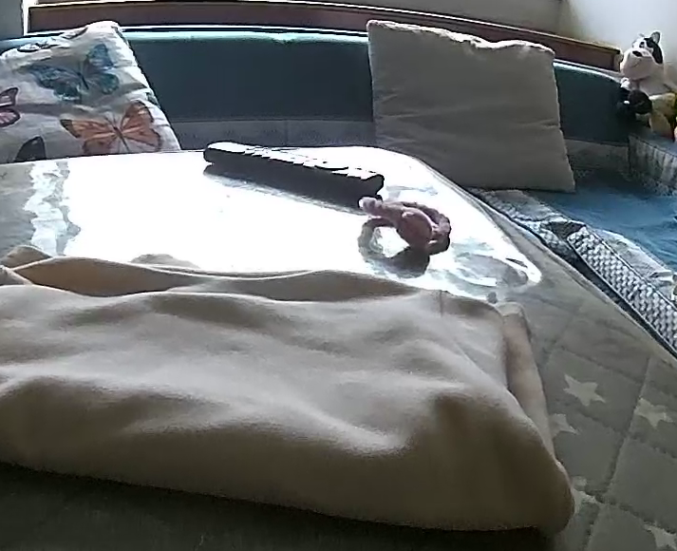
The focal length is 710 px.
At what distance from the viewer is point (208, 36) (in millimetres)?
1880

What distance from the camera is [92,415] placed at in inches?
9.03

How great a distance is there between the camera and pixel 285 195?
0.564 meters

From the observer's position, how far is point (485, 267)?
0.461 m

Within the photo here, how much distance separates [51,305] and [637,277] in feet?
4.489

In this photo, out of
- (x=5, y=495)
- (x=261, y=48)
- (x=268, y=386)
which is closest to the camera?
(x=5, y=495)

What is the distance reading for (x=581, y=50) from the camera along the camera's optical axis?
8.310 ft

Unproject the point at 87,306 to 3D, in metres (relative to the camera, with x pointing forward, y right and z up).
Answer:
(0.304, -0.112, -0.012)

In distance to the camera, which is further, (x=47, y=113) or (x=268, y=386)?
(x=47, y=113)

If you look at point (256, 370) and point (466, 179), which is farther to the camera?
point (466, 179)

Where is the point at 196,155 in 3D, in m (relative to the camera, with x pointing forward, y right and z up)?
(0.668, -0.133, 0.119)

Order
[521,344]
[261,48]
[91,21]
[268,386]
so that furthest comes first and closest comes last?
[91,21], [261,48], [521,344], [268,386]

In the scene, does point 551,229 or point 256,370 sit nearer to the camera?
point 256,370

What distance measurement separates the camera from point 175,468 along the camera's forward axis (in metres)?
0.223

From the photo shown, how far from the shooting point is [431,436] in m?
0.229

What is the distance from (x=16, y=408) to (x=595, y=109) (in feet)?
7.412

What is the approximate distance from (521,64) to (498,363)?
1.927 metres

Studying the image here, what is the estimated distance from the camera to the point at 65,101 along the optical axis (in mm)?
1570

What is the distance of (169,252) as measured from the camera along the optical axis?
1.432 feet

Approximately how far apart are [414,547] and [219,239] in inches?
11.28

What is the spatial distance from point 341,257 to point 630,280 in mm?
1157

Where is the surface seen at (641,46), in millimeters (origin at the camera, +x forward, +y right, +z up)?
(2228, 1067, 838)

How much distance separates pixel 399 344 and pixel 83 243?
0.814ft
